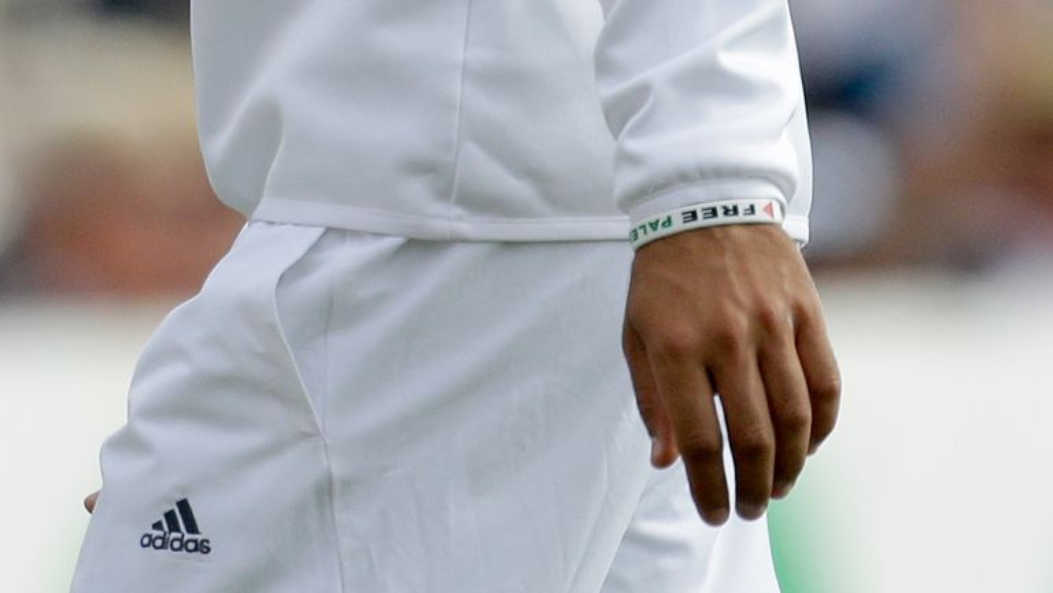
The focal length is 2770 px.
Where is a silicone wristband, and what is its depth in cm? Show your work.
Pixel: (705, 218)
Opposite edges: (630, 231), (782, 205)
Size in the image = sqrt((782 - 630)**2 + (231 - 205)**2) = 154 px
Actual size ~ 7.8 cm
Depth = focal length * actual size / size in the image = 2770 * 7.8 / 154 = 140.3 cm
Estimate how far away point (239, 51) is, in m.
1.631
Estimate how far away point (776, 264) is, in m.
1.386
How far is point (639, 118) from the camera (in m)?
1.437
